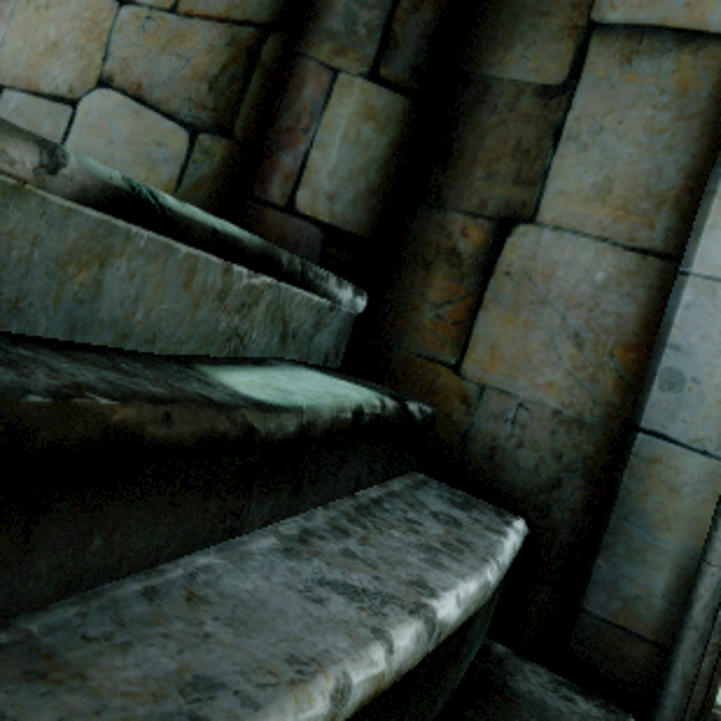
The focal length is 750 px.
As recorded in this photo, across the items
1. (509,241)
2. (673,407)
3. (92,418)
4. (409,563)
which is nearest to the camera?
(92,418)

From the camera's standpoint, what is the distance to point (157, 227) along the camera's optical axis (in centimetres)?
123

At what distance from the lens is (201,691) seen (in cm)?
82

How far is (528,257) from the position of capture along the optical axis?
218 centimetres

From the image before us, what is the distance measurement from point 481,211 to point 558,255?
0.85 ft

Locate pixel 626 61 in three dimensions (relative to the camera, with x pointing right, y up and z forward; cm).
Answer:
(74, 85, 211)

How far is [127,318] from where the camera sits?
127 centimetres

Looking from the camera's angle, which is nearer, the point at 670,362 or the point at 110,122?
the point at 670,362

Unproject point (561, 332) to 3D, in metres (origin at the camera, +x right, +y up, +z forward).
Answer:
(0.54, 0.09, 2.14)

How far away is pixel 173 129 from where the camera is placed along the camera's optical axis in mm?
2383

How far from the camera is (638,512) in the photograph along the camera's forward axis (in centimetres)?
203

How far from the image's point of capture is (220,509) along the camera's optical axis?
118 cm

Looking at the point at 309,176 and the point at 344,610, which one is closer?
the point at 344,610

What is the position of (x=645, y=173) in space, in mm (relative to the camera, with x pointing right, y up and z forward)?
(767, 521, 2081)

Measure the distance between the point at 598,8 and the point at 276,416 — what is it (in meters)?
1.67

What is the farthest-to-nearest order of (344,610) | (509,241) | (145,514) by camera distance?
(509,241)
(344,610)
(145,514)

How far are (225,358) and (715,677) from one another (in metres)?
1.49

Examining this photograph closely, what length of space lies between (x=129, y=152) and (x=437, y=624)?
6.15 ft

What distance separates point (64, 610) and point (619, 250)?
67.5 inches

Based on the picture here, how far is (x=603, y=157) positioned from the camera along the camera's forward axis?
212cm

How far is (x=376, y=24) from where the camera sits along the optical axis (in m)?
2.21

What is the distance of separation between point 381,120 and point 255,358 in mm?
997
